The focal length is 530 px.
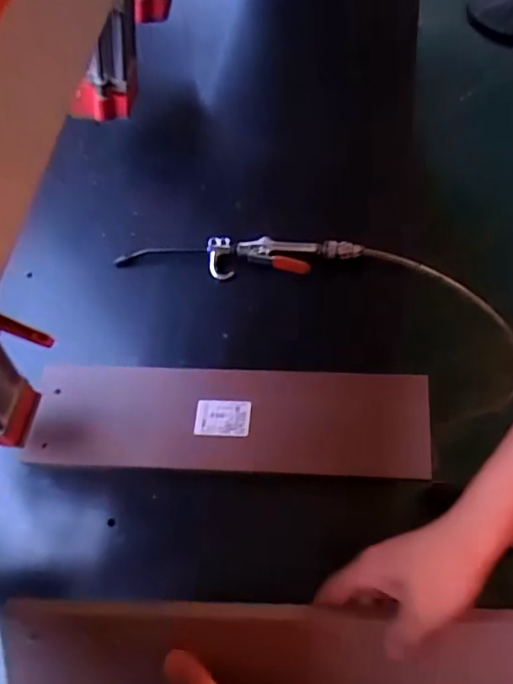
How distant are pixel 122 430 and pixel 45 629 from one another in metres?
0.25

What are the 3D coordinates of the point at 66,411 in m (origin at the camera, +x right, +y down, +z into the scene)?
(-0.216, 0.082, 0.621)

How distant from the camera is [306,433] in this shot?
1.906 feet

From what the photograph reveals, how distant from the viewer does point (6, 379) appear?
478 millimetres

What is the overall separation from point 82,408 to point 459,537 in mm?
442

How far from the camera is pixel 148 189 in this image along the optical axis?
75.9 centimetres

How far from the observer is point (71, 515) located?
0.69 m

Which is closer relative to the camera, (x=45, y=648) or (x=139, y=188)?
(x=45, y=648)

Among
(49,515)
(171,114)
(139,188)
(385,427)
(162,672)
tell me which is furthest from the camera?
(171,114)

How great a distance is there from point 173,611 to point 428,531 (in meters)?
0.19

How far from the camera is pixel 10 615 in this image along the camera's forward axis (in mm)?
382

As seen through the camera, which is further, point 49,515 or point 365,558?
point 49,515

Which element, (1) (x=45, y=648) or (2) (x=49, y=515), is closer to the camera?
(1) (x=45, y=648)

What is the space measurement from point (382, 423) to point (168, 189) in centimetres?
44.7

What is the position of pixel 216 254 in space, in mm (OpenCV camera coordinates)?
(-51, -111, 700)

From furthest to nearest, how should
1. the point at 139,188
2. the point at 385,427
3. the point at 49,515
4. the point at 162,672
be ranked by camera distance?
the point at 139,188
the point at 49,515
the point at 385,427
the point at 162,672

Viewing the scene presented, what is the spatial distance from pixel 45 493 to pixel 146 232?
1.200 ft

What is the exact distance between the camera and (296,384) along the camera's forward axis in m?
0.60

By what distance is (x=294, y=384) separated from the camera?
602mm

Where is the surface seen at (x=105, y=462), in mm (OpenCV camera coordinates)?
(-164, 133, 583)

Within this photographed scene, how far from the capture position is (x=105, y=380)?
2.070 feet

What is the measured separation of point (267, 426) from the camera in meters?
0.59

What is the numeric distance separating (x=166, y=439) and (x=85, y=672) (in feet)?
0.80
